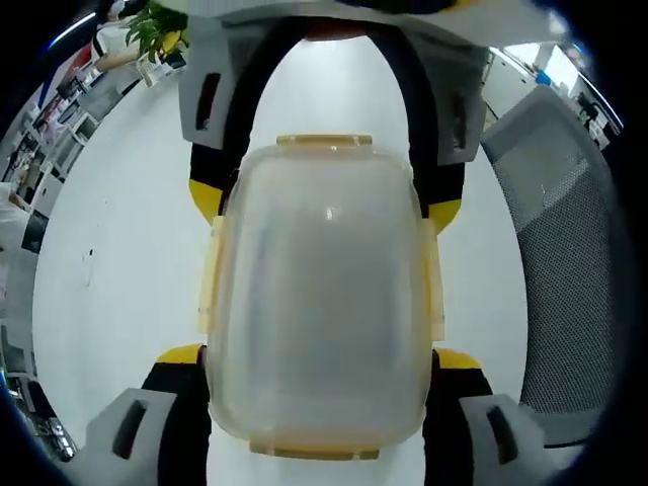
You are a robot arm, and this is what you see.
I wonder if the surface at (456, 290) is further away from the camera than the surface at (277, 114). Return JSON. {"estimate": false}
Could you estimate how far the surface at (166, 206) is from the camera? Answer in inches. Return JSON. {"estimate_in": 7.8}
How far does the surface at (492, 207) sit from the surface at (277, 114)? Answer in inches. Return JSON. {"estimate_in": 11.5}
